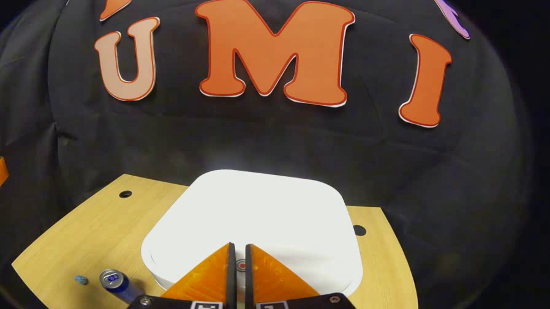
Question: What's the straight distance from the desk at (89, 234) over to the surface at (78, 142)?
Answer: 43.0 centimeters

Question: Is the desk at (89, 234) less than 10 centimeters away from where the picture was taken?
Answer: nope

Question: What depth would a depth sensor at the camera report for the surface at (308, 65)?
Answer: 41.2 centimeters

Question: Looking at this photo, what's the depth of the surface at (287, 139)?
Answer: 51.4 centimeters

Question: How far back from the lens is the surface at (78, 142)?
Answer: 46.9 centimeters

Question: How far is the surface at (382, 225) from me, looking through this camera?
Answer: 53.2 centimeters

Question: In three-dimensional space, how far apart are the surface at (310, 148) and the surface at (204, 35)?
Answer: 43.7 centimeters

